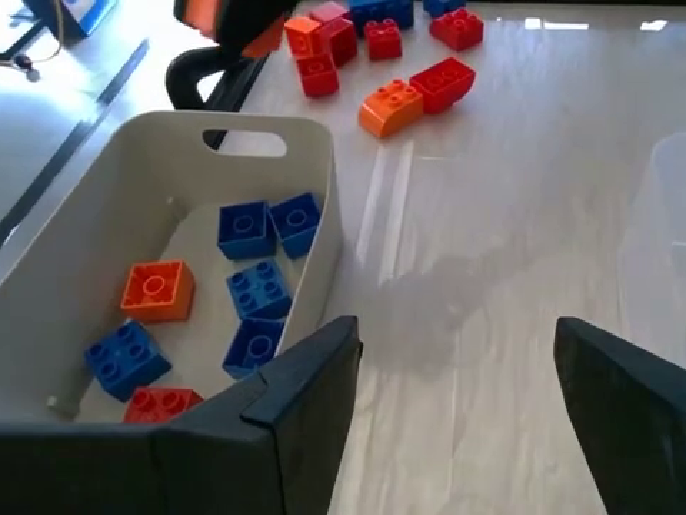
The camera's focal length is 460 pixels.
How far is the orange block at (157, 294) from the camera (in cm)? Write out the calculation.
Actual span ≈ 3.7 cm
Opposite edges: (155, 262), (159, 320)
Apparent span = sqrt((159 - 155)^2 + (320 - 262)^2) = 58 px
Depth = focal length * actual span / apparent span = 460 * 3.7 / 58 = 29.3 cm
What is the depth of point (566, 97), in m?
0.40
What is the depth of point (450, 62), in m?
0.39
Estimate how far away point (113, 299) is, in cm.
28.3
